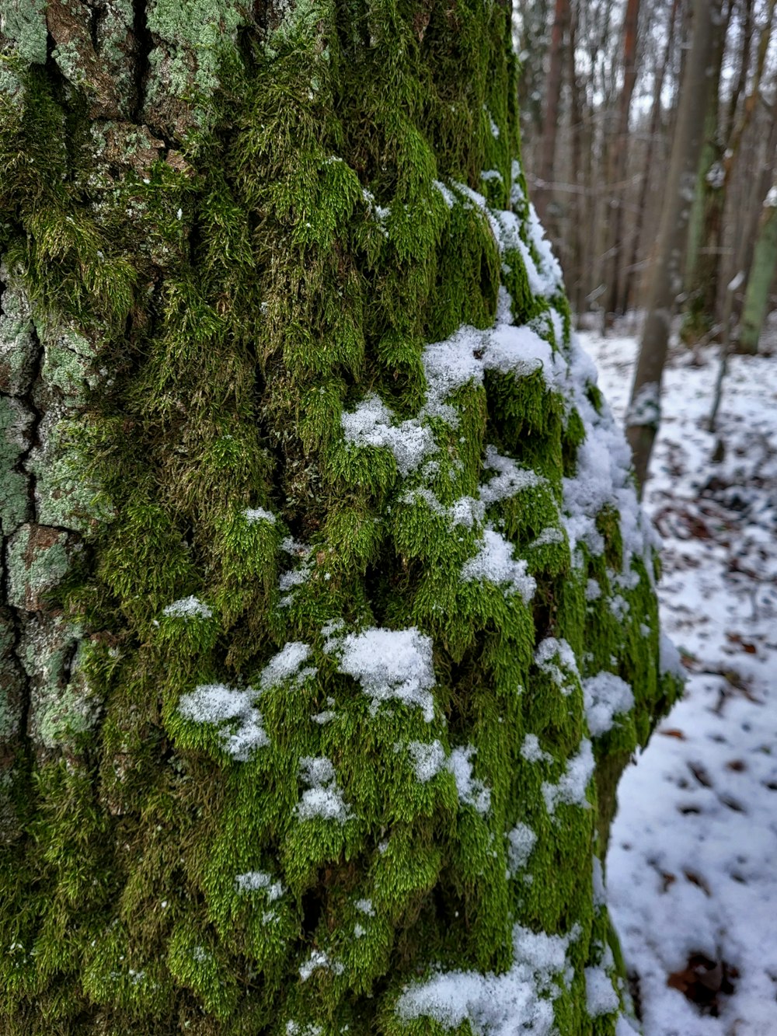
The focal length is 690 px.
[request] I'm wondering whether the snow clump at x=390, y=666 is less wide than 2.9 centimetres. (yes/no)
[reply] No
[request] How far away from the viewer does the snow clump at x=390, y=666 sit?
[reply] 33.8 centimetres
